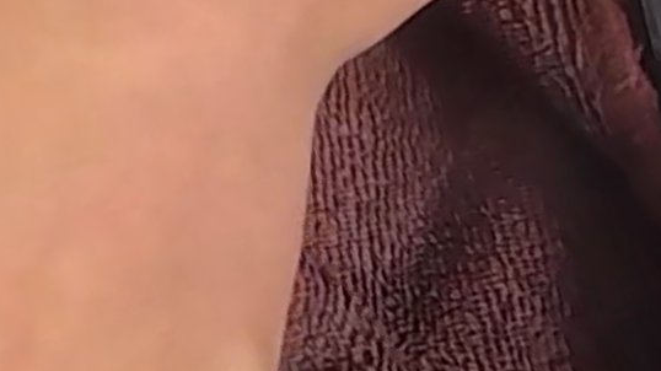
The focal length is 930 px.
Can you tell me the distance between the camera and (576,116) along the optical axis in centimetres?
14.6

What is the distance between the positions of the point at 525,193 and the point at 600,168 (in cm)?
1.7

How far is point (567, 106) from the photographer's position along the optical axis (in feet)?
0.48

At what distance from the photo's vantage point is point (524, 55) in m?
0.15

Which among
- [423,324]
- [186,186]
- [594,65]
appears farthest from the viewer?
[423,324]

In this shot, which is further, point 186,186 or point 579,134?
point 579,134

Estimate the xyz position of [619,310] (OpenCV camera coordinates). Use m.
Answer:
(0.049, 0.021, 0.154)

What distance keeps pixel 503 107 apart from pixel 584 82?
0.02 metres

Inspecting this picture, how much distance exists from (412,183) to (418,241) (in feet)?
0.04

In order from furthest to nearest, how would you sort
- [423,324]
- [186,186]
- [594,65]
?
[423,324] → [594,65] → [186,186]

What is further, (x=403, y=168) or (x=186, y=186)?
(x=403, y=168)

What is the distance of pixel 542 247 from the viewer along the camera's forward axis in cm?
15.9

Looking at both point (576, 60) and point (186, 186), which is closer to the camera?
point (186, 186)

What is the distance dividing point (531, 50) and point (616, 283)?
4.2 cm

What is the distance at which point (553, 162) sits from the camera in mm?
154

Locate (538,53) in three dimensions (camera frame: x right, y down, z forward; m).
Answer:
(0.034, -0.021, 0.147)

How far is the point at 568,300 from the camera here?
0.16 metres

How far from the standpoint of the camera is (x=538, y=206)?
160 millimetres

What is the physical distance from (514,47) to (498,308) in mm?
45

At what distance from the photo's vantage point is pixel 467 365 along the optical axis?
0.521 feet

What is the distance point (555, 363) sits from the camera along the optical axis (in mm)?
158

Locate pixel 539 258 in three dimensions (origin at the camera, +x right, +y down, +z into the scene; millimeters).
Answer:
(37, 13, 159)
